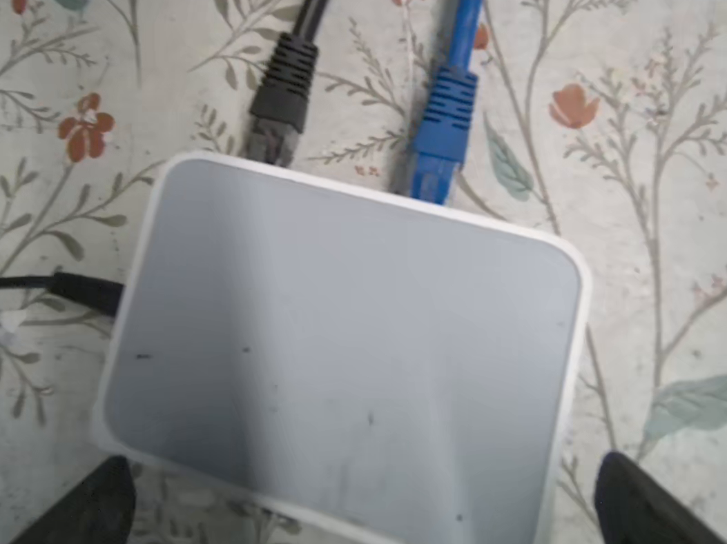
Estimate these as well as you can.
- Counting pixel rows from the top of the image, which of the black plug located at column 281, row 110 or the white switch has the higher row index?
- the white switch
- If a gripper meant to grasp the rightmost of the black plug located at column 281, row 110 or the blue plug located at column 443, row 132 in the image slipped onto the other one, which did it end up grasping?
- the black plug
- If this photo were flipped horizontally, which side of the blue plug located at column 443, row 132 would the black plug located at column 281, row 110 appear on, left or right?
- right
